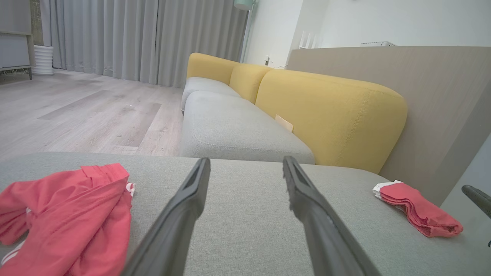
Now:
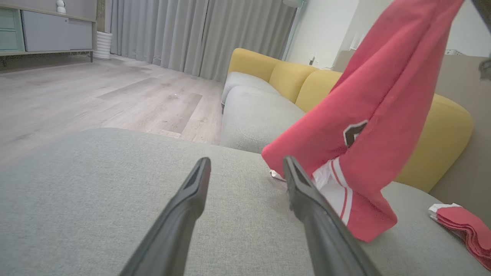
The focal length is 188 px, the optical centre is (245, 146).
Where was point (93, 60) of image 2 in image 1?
[33, 77]
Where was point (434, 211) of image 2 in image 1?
[377, 191]
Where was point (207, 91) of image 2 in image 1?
[167, 99]
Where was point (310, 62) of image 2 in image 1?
[266, 62]
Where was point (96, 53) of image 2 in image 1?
[36, 69]
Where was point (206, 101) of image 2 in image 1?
[165, 110]
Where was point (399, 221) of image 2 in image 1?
[345, 205]
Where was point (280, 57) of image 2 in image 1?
[238, 59]
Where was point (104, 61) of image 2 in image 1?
[46, 77]
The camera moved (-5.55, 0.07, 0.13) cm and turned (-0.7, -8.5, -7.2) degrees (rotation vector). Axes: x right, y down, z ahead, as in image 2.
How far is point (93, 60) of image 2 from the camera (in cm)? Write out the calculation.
Same point in image 1: (33, 77)
Lens distortion: too large to triangulate
Estimated depth ≈ 241.1 cm
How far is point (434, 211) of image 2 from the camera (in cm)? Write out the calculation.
Same point in image 1: (377, 191)
Lens distortion: too large to triangulate
Estimated depth ≈ 41.6 cm
